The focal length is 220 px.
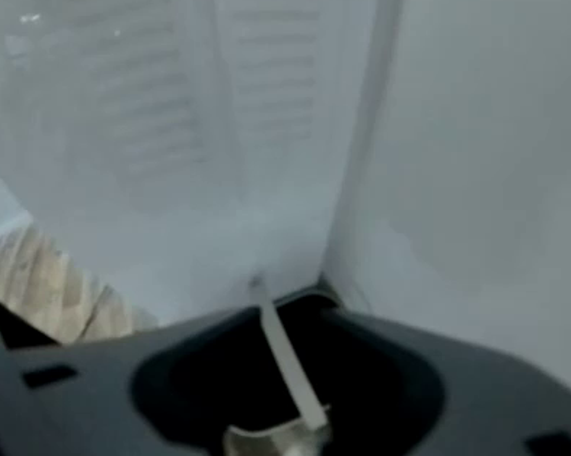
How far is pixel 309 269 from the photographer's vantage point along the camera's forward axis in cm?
34.1

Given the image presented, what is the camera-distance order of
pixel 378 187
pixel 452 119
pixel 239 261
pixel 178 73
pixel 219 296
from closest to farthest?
pixel 178 73 → pixel 452 119 → pixel 378 187 → pixel 239 261 → pixel 219 296

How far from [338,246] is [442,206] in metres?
0.17

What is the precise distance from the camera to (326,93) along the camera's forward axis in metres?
0.13

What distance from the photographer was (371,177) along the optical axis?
0.20m

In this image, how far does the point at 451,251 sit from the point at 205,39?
0.691 feet

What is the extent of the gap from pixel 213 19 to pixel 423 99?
142 mm

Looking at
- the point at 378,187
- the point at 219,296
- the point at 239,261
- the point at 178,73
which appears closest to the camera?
the point at 178,73

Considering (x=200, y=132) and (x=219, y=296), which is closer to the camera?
(x=200, y=132)

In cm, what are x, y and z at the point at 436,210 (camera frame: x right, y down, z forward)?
(11.5, -1.1, 14.6)

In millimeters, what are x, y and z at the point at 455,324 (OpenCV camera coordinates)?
(146, 87, 155)

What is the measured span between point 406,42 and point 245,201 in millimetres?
176

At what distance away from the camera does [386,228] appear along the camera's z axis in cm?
20.4

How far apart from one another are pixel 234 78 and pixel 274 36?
33 millimetres

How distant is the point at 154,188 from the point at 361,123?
0.551 feet

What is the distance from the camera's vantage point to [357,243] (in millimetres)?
260

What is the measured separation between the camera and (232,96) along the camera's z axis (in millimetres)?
111

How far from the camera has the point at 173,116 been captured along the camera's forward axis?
0.11 metres

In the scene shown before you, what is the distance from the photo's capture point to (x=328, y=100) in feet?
0.45

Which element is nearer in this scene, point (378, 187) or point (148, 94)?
point (148, 94)

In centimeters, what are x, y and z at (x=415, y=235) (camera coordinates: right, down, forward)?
(11.2, 0.8, 17.4)

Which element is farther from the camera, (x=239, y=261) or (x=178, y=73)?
(x=239, y=261)

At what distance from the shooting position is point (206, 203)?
16.5 centimetres
